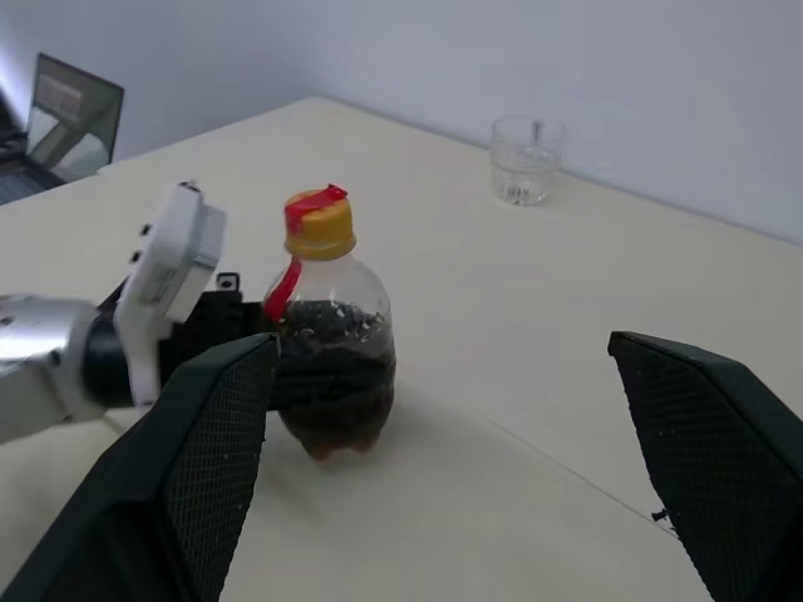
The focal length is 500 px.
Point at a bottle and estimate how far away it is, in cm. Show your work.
Position in the image: (328, 306)
Edges: (268, 329), (390, 316)
Size in pixels = √((390 - 268)² + (329 - 316)²) = 123 px
Real size ≈ 6.0 cm
Depth = focal length · real size / size in pixels = 500 · 6.0 / 123 = 24.4 cm
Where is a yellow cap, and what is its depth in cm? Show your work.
Position in the image: (319, 231)
Edges: (287, 230), (352, 220)
Size in pixels = √((352 - 287)² + (230 - 220)²) = 66 px
Real size ≈ 2.8 cm
Depth = focal length · real size / size in pixels = 500 · 2.8 / 66 = 21.2 cm
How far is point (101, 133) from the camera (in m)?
0.830
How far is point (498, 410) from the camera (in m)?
0.342
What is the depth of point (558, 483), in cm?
30.0
